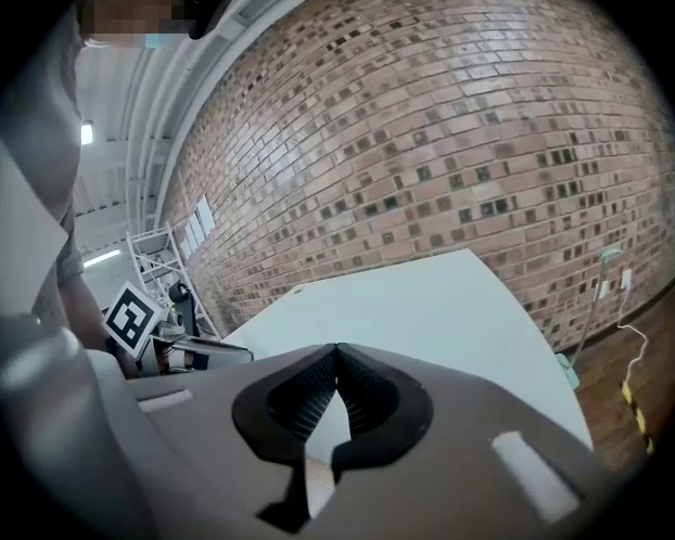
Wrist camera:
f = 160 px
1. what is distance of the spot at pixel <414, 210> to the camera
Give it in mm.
approx. 521mm
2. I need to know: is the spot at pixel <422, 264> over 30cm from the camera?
yes
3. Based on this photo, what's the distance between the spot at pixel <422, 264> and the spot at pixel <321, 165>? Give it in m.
approx. 0.542m
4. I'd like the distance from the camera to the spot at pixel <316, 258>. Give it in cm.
approx. 77.0cm
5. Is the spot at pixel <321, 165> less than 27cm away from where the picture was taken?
no
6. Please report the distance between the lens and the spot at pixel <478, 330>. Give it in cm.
approx. 19.7cm
